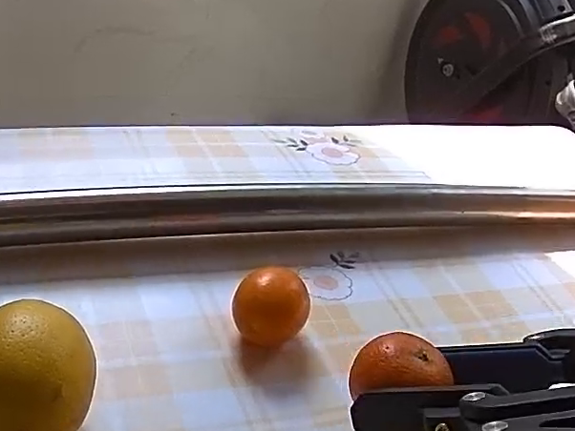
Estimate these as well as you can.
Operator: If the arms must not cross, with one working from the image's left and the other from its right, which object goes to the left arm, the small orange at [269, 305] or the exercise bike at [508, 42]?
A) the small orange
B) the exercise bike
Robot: A)
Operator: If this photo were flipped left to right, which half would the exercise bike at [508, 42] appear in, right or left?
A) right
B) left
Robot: B)
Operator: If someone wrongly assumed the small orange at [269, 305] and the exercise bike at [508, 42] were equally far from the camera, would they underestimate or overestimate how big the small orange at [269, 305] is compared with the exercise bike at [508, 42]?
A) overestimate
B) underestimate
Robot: A)
